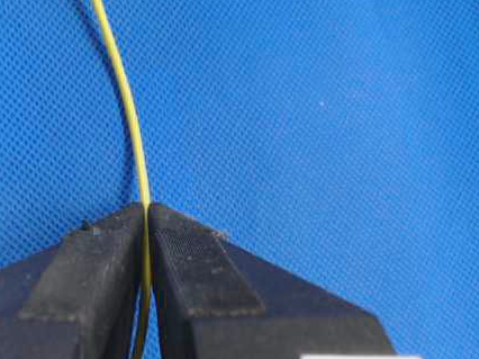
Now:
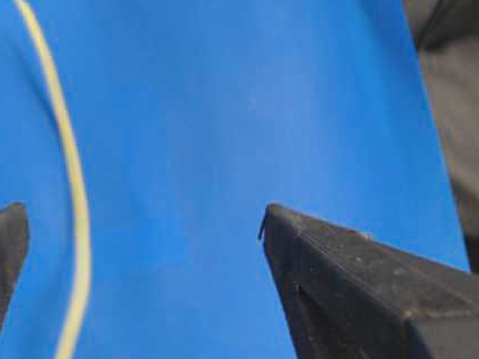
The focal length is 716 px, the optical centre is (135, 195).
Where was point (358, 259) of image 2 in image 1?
on the gripper
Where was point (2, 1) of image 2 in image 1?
out of view
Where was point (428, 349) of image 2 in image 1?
on the gripper
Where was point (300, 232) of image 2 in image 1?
on the gripper
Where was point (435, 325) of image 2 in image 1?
on the gripper
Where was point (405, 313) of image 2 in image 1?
on the gripper
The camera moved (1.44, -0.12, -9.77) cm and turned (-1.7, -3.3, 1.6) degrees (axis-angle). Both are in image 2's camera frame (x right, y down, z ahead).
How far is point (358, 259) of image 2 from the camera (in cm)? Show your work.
Match in image 1: it moves with the camera, so can't triangulate
Estimated depth ≈ 10.9 cm
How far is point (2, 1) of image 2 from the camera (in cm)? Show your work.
Match in image 1: out of view, so can't triangulate
Estimated depth ≈ 27.1 cm
